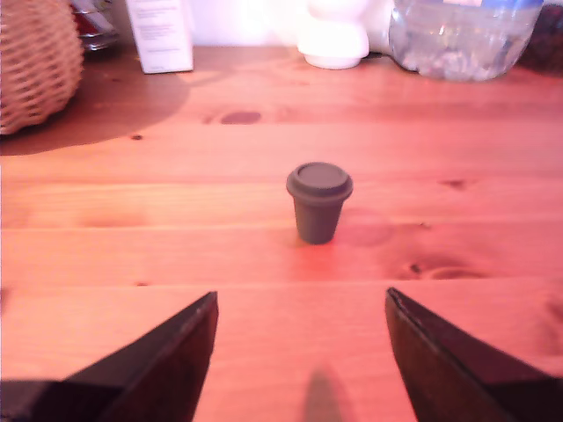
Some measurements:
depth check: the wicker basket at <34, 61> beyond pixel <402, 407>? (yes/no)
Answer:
yes
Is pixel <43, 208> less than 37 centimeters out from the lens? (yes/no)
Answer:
yes
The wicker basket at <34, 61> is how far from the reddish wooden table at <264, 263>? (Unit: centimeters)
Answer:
24.4 centimeters
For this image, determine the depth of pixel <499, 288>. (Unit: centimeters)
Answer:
20.5 centimeters
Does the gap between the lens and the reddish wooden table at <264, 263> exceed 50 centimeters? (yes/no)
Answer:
no
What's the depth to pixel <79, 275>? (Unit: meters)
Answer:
0.212 meters
